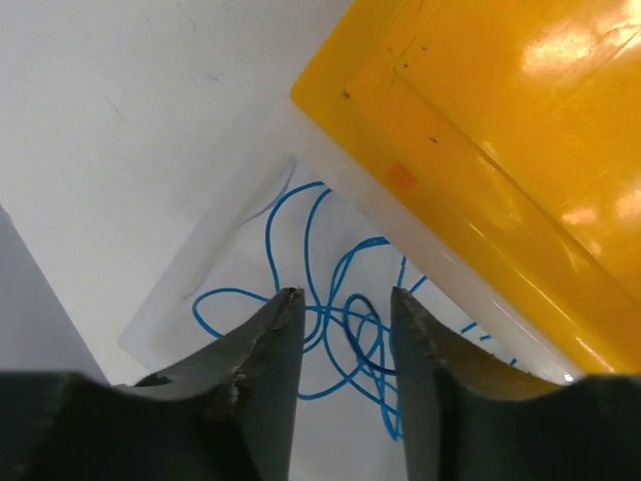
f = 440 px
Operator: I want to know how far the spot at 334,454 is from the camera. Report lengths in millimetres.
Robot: 279
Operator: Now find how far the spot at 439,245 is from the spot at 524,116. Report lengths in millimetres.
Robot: 79
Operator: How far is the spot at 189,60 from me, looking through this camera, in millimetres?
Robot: 201
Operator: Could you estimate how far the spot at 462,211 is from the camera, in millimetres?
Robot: 108
